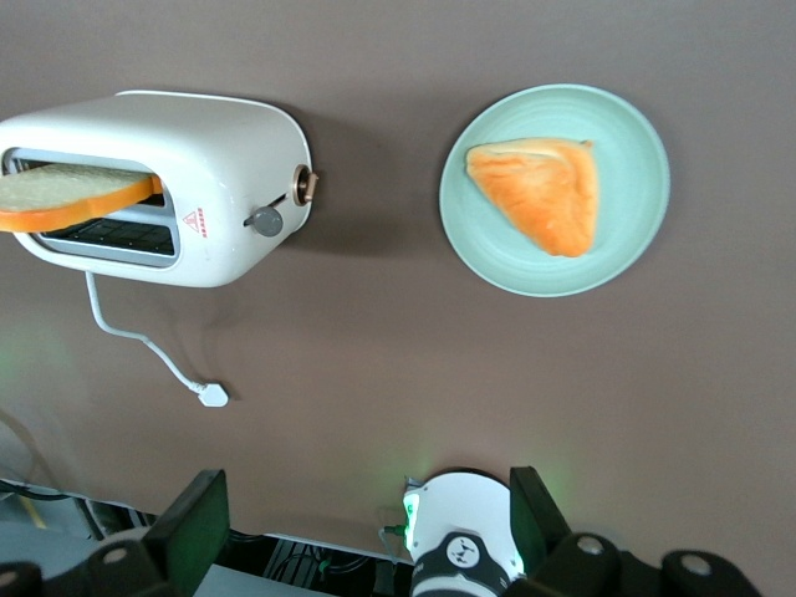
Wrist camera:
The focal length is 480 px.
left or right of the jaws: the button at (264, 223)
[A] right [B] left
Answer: [B] left
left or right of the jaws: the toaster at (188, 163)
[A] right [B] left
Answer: [B] left
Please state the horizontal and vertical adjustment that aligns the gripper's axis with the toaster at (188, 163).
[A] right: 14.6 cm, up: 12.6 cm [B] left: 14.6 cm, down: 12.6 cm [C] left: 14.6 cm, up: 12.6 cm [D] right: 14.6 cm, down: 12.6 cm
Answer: [C] left: 14.6 cm, up: 12.6 cm
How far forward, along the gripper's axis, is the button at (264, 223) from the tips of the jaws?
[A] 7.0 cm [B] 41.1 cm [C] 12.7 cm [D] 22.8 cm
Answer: [D] 22.8 cm
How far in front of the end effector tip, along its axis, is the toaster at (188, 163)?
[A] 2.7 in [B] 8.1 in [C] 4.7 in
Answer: [B] 8.1 in
